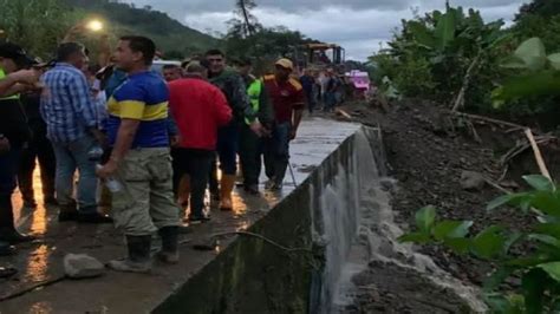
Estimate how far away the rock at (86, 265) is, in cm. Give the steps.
Endpoints: (62, 265), (104, 265)
Real span ≈ 26.4 cm
Span in the image = 104 - 62 = 42 px
Focal length ≈ 860 px
Depth = focal length × real span / span in the image = 860 × 26.4 / 42 = 540.6 cm
